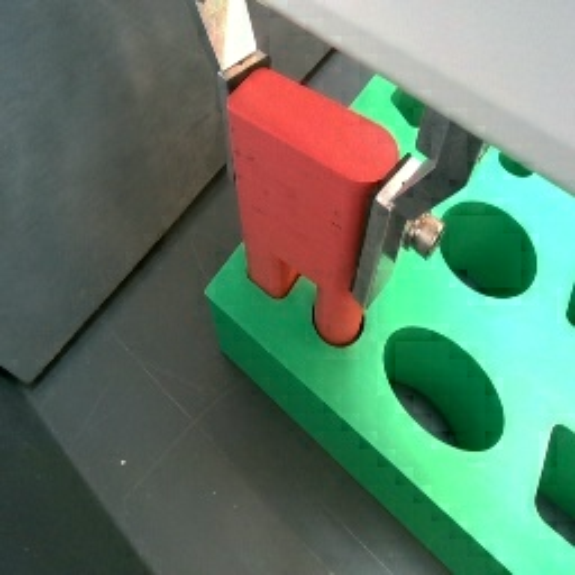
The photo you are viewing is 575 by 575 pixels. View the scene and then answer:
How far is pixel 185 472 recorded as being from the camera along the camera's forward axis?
19.9 cm

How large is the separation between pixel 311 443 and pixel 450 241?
13.3 centimetres

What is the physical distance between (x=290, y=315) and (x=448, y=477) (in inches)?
3.51

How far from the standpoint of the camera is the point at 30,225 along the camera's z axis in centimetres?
21.7

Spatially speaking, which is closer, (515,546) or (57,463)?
(515,546)

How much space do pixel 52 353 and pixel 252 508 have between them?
0.487 ft

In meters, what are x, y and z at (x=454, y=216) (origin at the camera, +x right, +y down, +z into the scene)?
(0.108, -0.034, 0.217)

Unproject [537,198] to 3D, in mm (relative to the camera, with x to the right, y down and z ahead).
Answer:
(157, -42, 213)

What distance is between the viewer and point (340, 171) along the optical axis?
11.4 cm

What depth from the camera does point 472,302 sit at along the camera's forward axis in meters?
0.183

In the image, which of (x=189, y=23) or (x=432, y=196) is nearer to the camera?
(x=432, y=196)

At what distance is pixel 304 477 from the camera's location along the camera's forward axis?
0.641 ft

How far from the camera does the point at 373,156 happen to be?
0.116 meters

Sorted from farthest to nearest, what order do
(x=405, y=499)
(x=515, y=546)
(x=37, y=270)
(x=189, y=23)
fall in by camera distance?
(x=189, y=23) → (x=37, y=270) → (x=405, y=499) → (x=515, y=546)

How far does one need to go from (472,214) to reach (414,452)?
0.126 m

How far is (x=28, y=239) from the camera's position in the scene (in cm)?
21.6

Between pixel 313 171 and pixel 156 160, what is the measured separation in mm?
182

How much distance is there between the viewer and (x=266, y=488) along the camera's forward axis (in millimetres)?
193

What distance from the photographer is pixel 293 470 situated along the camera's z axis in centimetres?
19.7

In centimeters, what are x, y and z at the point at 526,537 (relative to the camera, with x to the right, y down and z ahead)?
(9.6, 7.3, 13.6)

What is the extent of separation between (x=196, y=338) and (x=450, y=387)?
0.157 m

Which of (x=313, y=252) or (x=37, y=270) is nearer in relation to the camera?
(x=313, y=252)

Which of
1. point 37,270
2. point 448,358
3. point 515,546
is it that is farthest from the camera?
point 37,270
